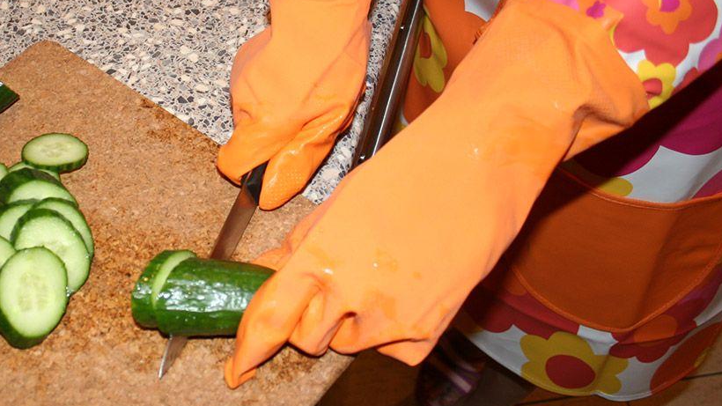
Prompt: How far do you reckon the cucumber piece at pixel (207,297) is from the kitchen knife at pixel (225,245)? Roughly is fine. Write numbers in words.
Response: Six centimetres.

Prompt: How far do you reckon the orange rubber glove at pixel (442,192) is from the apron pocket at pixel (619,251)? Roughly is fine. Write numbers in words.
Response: Twenty-five centimetres.

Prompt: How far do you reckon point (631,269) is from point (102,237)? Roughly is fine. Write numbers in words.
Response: Forty-three centimetres.

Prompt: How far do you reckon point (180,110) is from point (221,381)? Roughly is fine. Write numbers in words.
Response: Twenty-three centimetres.

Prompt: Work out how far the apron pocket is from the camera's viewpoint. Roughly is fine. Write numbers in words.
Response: Eighty-five centimetres.

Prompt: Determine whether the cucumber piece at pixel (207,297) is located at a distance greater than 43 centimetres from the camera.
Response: Yep.

